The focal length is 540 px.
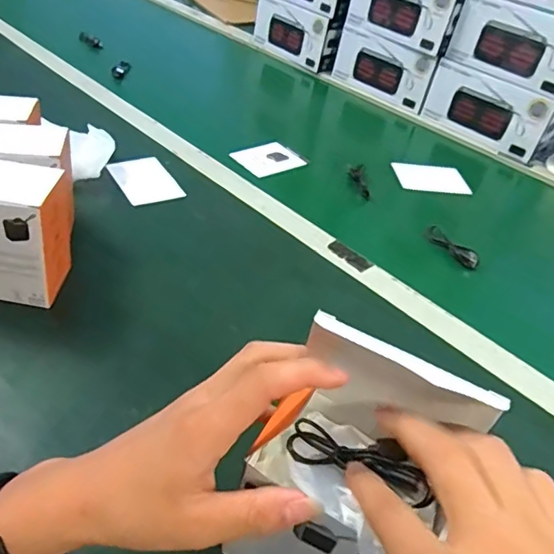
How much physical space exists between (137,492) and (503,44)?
813mm

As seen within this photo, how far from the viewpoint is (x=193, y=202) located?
63.8 centimetres

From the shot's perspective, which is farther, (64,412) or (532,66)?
(532,66)

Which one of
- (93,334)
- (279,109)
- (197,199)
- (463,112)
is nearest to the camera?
(93,334)

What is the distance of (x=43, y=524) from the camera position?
0.250 m

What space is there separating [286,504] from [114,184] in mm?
456

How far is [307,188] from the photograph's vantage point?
113.8 cm

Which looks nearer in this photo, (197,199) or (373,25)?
(197,199)

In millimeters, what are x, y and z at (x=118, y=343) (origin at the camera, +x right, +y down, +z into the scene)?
(-140, 59, 465)

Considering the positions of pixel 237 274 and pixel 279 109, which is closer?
pixel 237 274

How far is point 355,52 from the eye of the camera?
3.127ft

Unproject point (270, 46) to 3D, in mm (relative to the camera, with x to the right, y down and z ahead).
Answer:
(-15, -455, 1045)

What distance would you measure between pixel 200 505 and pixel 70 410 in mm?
209

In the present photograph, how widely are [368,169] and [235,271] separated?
0.577 m

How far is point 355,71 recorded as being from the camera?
0.968m

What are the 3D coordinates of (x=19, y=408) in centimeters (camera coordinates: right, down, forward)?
(-19.7, 10.1, 39.7)

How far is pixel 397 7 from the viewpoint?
86.8cm

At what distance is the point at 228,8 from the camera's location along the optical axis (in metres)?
1.284

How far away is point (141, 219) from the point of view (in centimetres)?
58.8

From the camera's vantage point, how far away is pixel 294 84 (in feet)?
3.474

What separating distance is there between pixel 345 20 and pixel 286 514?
889 millimetres

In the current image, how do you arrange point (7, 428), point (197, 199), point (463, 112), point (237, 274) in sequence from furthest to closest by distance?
point (463, 112)
point (197, 199)
point (237, 274)
point (7, 428)

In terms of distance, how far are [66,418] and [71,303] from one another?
0.357ft
